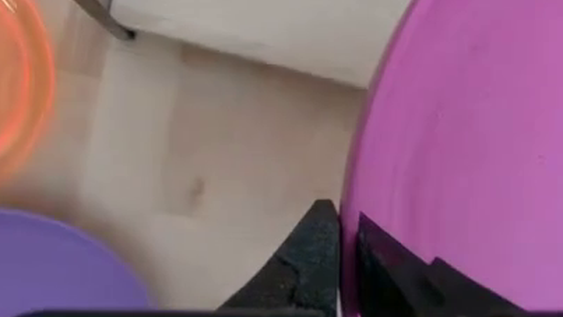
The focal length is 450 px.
Operator: Can you tell how far the point at column 444, row 18 is from the camera?
Robot: 113 millimetres.
Operator: Give the 3D distance separating the point at column 481, row 118 and the point at column 444, row 18.
Robot: 31 millimetres.
Operator: how far is the point at column 454, row 169 from the point at column 484, row 141 in real life
Robot: 12 millimetres.
Operator: Tell me how far into the scene the point at column 454, row 169 sits, measured from the camera.
Robot: 125 millimetres.
Operator: Which one is farther, camera-wise: the point at column 34, row 289 or the point at column 481, row 118?
Robot: The point at column 34, row 289.
Operator: How do the point at column 317, row 233 and the point at column 484, row 141 compare, which is closer to the camera?
Robot: The point at column 317, row 233.
